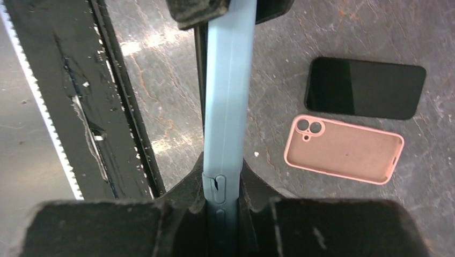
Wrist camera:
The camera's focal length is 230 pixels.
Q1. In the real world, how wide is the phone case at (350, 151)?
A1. 76 mm

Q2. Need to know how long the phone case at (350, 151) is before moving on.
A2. 153 mm

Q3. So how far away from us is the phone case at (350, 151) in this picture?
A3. 325 mm

